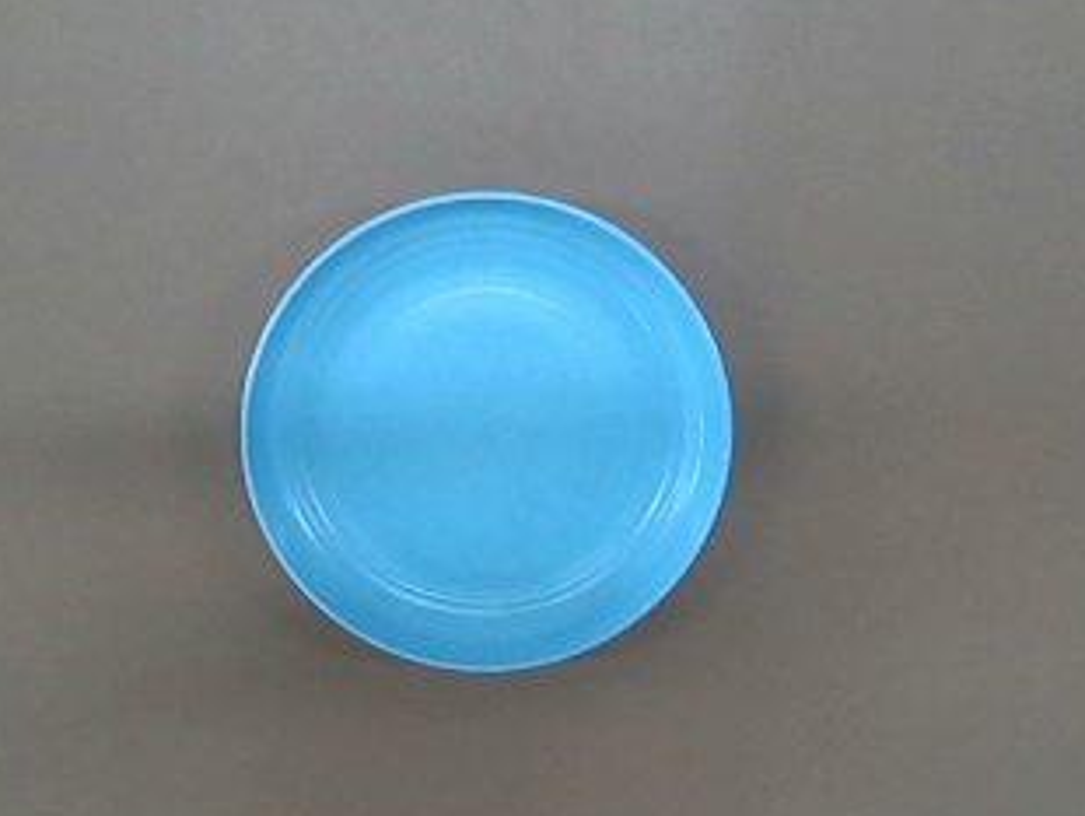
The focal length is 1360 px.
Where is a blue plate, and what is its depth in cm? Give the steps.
Pixel: (488, 400)
Edge pixels: (243, 432), (729, 432)
Apparent size = 729 − 243 = 486 px
Real size ≈ 19.6 cm
Depth = focal length × real size / apparent size = 1360 × 19.6 / 486 = 54.8 cm
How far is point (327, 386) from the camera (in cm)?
55.9
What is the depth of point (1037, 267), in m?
0.566
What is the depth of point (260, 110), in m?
0.545
